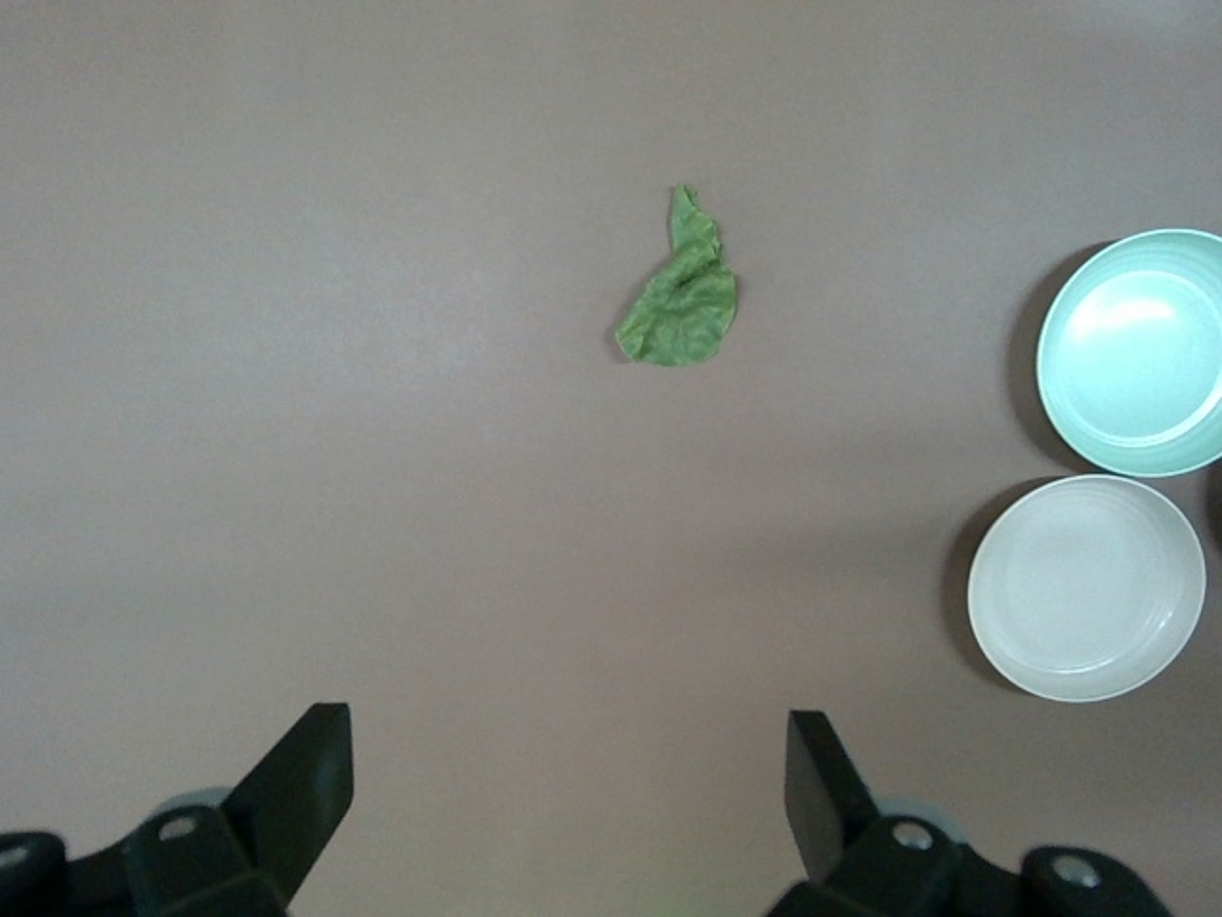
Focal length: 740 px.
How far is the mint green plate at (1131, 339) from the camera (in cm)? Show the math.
True size ≈ 19.2 cm
Edges: (1129, 237), (1129, 474)
Size in the image = 474 − 237 = 237 px
Depth = focal length × true size / size in the image = 740 × 19.2 / 237 = 59.9 cm
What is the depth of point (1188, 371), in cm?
61.1
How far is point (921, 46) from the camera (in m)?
0.587
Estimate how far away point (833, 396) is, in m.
0.625
